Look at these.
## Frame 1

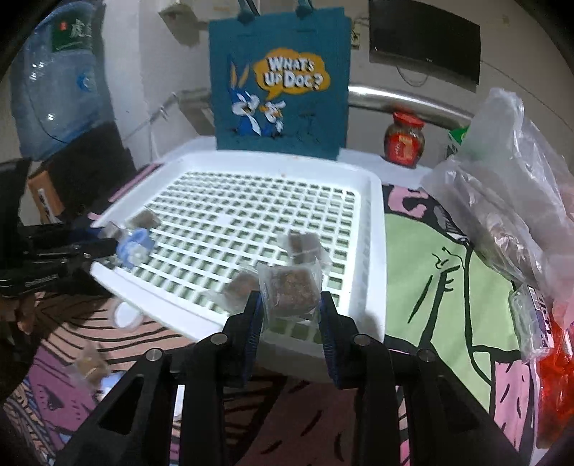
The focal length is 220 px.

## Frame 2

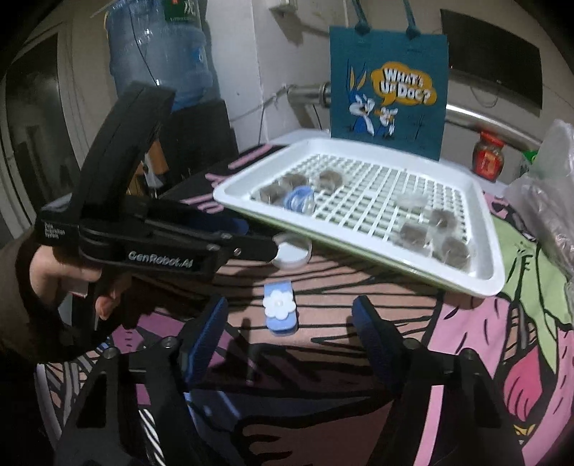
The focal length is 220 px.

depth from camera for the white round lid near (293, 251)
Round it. 21 cm
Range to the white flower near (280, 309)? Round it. 14 cm
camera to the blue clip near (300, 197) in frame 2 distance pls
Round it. 23 cm
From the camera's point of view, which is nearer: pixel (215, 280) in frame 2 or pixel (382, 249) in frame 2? pixel (382, 249) in frame 2
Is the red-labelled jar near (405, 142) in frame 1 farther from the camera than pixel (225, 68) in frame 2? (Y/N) N
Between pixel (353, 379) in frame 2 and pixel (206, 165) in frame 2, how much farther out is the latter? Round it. 40 cm
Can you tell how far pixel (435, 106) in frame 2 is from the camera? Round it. 30 cm
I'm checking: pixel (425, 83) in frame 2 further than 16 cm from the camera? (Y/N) Y
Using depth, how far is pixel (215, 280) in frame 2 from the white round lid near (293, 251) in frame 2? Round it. 8 cm
